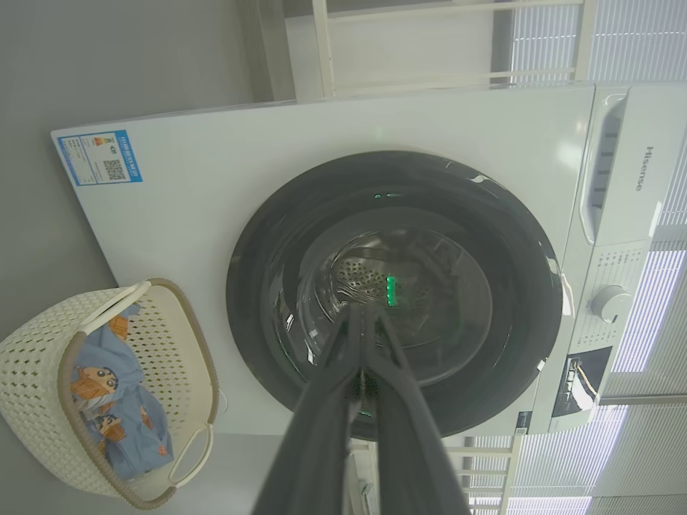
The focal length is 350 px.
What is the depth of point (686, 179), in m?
1.467
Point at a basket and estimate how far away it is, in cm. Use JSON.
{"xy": [30, 362], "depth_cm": 36.4}
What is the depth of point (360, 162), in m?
0.416
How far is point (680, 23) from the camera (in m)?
1.193
